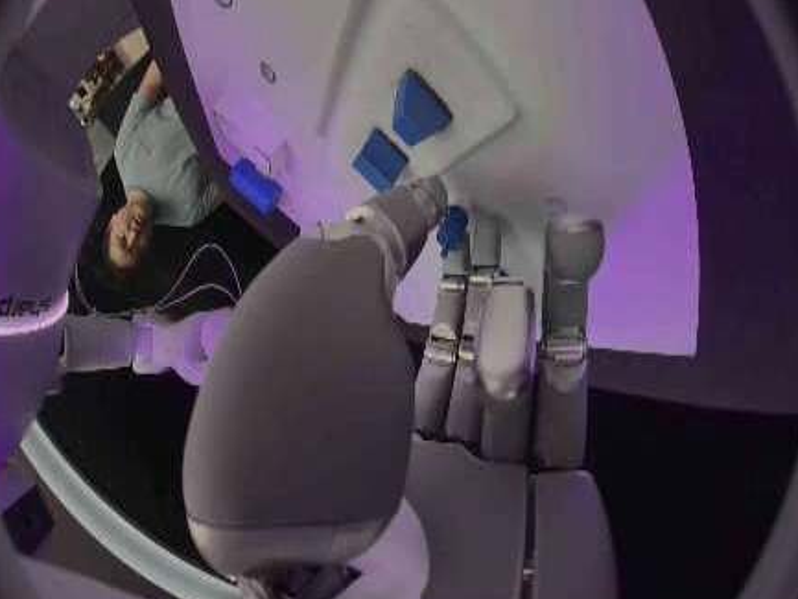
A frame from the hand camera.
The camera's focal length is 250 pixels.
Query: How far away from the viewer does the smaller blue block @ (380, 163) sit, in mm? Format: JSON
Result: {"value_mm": 112}
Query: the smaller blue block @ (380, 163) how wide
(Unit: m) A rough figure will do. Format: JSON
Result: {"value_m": 0.02}
